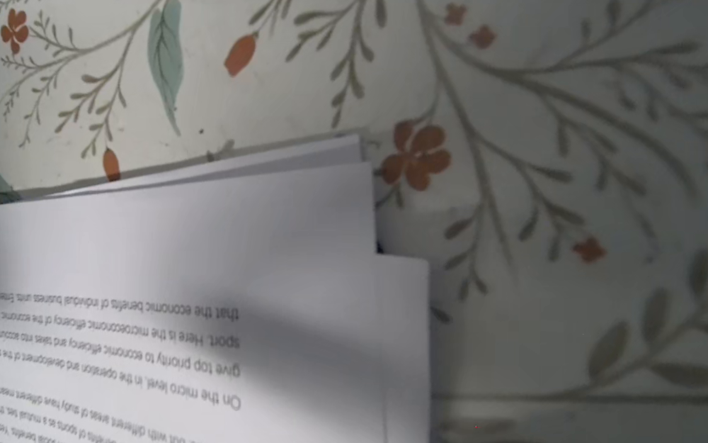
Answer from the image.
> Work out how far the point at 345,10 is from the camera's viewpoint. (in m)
0.107 meters.
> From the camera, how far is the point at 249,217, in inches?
Approximately 4.3 inches.
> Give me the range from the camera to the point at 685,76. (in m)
Roughly 0.092 meters.
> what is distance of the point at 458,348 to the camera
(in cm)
Approximately 10.2 centimeters.
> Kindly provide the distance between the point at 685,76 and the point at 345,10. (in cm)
Around 5.8 centimeters.
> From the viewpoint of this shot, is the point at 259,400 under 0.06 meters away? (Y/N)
N.
